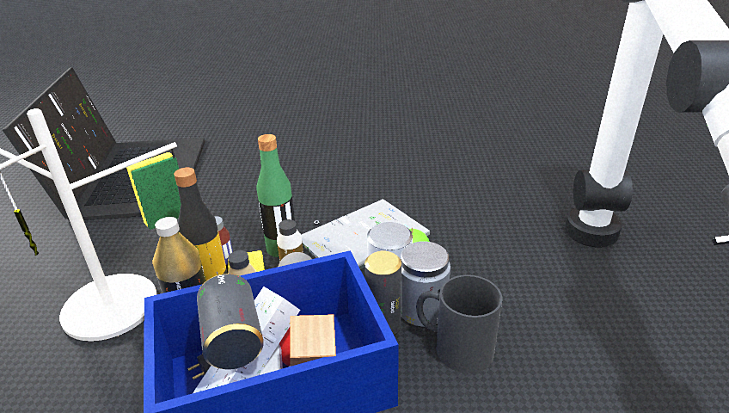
(1) Of the two, the can near (229, 322) and the bottle near (199, 224), which is closest to the camera?
Solution: The can
(2) which is nearer, pixel (105, 268) or the jar near (422, 278)
Solution: The jar near (422, 278)
(3) What depth would a depth sensor at the camera report for pixel (632, 91)? No need to be exact.
Solution: About 34 inches
(4) How far away does pixel (718, 233) sit from the point where this was shot? No need to be exact.
Solution: About 41 inches
(5) How much is the distance from the bottle near (199, 224) to the jar near (422, 278)? No need to be exact.
Solution: About 14 inches
